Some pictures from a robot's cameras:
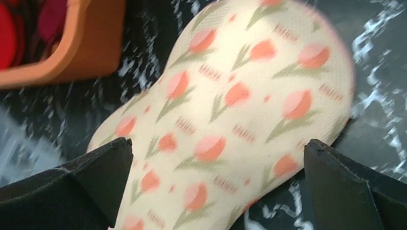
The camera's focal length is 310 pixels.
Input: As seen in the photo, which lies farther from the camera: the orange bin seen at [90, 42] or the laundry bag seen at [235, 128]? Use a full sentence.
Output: Depth comparison of the orange bin seen at [90, 42] and the laundry bag seen at [235, 128]: the farther is the orange bin.
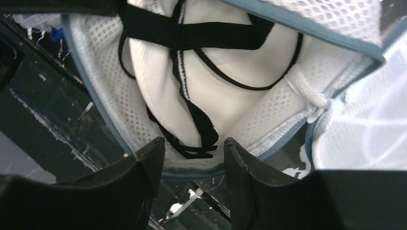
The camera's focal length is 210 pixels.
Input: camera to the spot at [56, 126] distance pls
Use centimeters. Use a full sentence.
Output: Measured from the camera, the spot at [56, 126] is 27.0 centimetres away.
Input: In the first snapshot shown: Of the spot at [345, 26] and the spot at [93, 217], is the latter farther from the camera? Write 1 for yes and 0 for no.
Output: 0
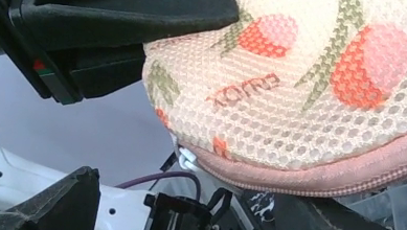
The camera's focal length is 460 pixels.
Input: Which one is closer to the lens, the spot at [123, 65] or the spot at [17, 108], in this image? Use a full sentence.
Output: In the comparison between the spot at [123, 65] and the spot at [17, 108], the closer to the camera is the spot at [123, 65].
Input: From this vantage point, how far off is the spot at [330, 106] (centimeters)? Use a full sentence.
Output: Seen from the camera, the spot at [330, 106] lies at a depth of 11.3 centimetres.
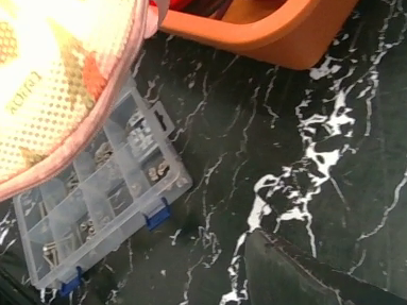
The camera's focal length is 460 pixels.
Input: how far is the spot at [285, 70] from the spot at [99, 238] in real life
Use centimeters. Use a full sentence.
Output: The estimated distance from the spot at [285, 70] to the spot at [99, 238] is 23.5 centimetres.
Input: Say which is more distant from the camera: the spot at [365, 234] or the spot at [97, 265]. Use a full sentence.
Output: Of the spot at [365, 234] and the spot at [97, 265], the camera is farther from the spot at [97, 265].
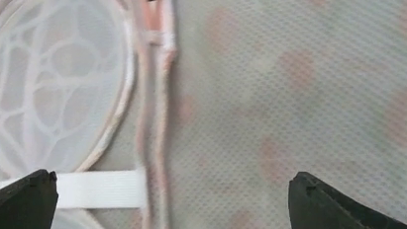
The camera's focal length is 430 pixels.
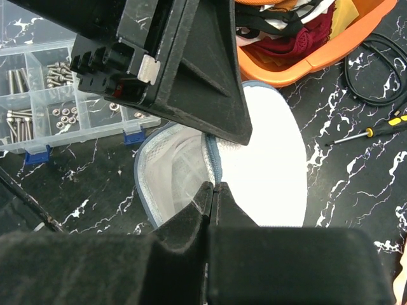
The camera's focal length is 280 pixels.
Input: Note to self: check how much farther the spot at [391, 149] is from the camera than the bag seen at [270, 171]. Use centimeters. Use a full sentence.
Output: The range offset of the spot at [391, 149] beyond the bag seen at [270, 171] is 22.5 centimetres.
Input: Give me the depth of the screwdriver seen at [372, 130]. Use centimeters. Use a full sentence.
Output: Measured from the camera, the screwdriver seen at [372, 130] is 41.1 centimetres away.
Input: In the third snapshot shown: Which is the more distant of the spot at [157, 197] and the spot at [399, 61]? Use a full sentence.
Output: Of the pair the spot at [157, 197] and the spot at [399, 61], the one farther out is the spot at [157, 197].
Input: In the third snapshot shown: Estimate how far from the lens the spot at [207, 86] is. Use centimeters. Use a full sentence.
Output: The spot at [207, 86] is at a depth of 13.9 centimetres.
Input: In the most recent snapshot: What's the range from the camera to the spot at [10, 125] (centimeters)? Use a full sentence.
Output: Looking through the camera, the spot at [10, 125] is about 37.5 centimetres away.
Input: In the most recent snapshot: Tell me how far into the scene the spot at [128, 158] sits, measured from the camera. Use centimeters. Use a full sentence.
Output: Relative to the camera, the spot at [128, 158] sits at a depth of 39.1 centimetres.
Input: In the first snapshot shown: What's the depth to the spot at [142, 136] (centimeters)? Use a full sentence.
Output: From where the picture was taken, the spot at [142, 136] is about 31.1 centimetres away.
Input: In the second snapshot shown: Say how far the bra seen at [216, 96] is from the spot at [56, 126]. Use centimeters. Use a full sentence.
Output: The estimated distance from the spot at [56, 126] to the bra seen at [216, 96] is 22.5 centimetres.
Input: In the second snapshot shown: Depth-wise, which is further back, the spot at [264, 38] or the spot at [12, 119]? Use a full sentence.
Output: In terms of distance to the camera, between the spot at [264, 38] and the spot at [12, 119] the larger belongs to the spot at [12, 119].
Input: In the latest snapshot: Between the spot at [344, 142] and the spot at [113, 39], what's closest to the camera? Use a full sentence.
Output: From the camera's viewpoint, the closer of the spot at [344, 142] and the spot at [113, 39] is the spot at [113, 39].
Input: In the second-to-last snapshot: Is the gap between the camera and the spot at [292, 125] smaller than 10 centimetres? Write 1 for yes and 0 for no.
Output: 0
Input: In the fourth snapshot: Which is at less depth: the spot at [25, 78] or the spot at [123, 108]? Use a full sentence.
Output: Between the spot at [123, 108] and the spot at [25, 78], the nearer to the camera turns out to be the spot at [25, 78].
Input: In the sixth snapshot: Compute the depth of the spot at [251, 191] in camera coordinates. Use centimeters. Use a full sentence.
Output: The spot at [251, 191] lies at roughly 17.8 centimetres from the camera.
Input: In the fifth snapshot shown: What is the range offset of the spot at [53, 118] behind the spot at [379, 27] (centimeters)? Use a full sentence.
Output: The difference in camera distance, the spot at [53, 118] minus the spot at [379, 27], is 8.8 centimetres.
